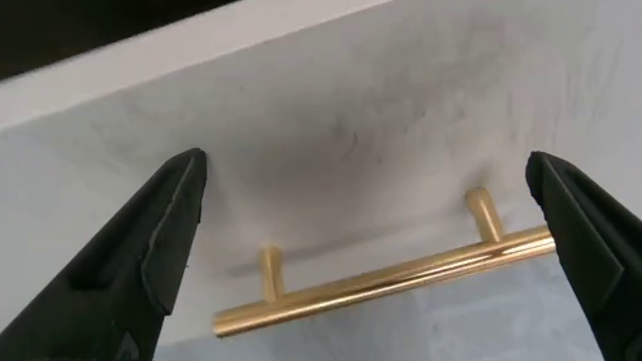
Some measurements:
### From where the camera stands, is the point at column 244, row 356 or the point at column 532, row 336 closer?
The point at column 532, row 336

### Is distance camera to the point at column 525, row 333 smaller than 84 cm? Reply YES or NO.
YES

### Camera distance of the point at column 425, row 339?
59.2 cm

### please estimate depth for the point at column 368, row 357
60.4 cm

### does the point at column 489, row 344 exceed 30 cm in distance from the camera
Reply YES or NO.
YES

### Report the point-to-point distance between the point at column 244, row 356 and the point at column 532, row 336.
41.8 cm

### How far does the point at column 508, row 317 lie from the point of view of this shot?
57.4 cm

